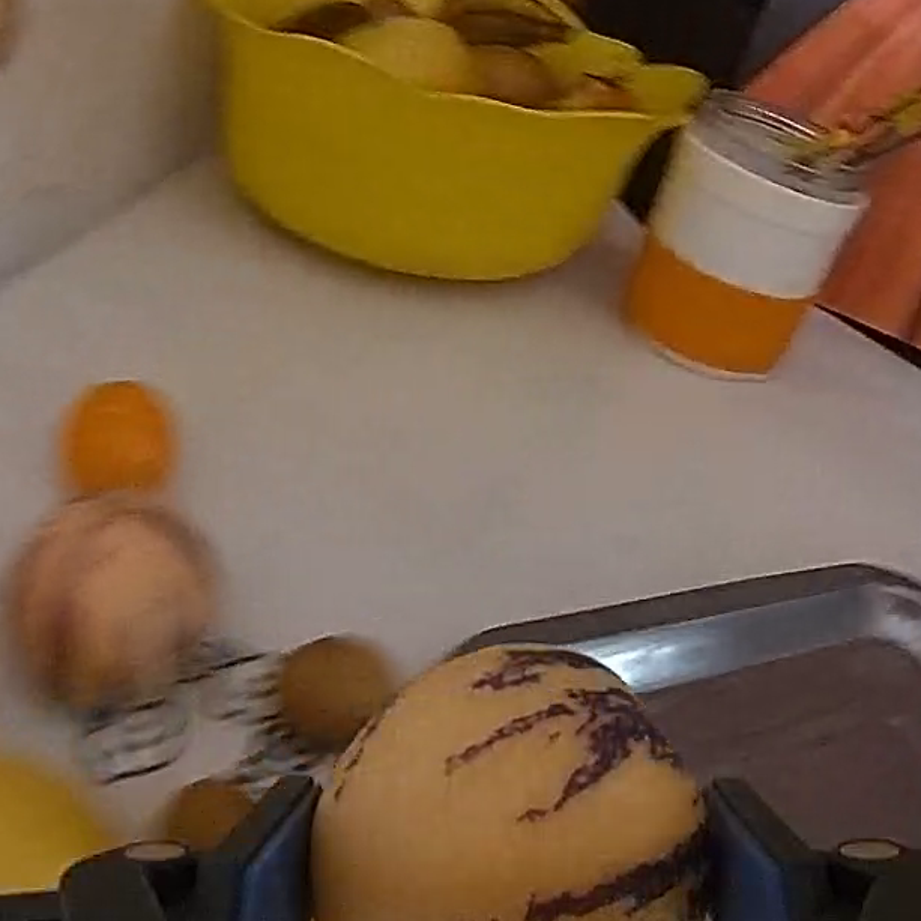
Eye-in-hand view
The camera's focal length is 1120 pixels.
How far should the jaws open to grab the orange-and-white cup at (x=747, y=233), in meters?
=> 0.076 meters
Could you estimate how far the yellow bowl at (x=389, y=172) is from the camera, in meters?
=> 0.393 meters
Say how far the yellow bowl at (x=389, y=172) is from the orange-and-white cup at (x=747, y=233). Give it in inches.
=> 5.6 inches
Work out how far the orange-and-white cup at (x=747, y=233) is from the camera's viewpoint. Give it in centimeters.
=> 42.5 centimeters
